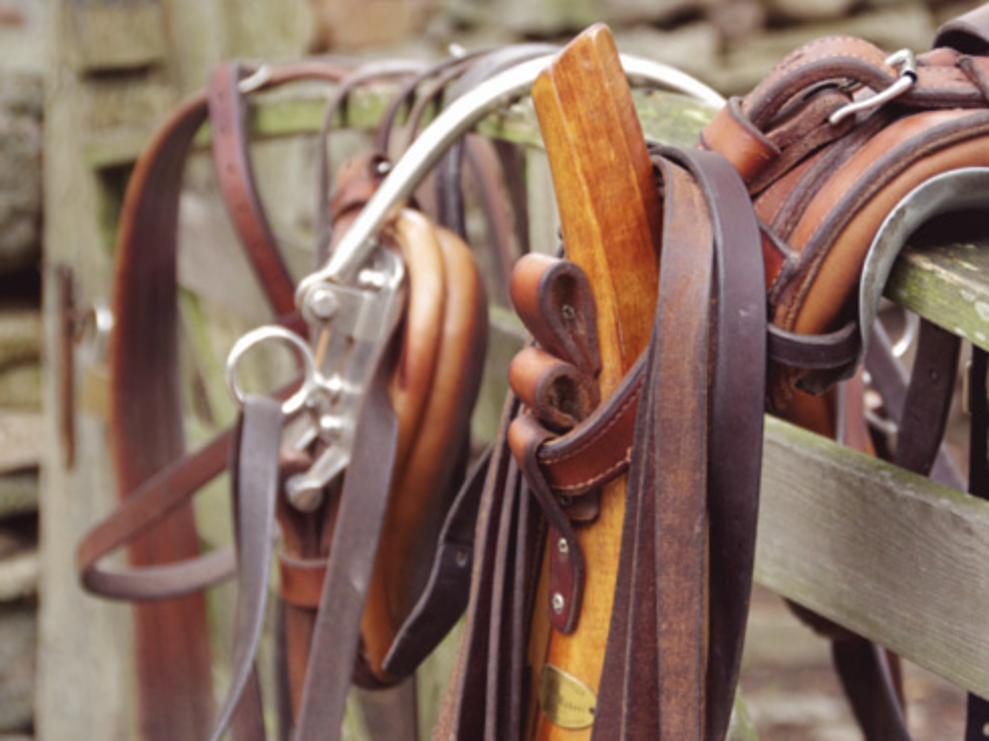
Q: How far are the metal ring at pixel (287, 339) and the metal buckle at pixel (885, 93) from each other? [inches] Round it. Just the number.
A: 15
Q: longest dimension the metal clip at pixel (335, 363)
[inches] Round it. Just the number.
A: 6
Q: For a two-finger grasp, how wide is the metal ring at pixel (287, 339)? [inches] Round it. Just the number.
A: 2
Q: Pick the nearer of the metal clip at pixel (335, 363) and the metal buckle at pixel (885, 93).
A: metal buckle
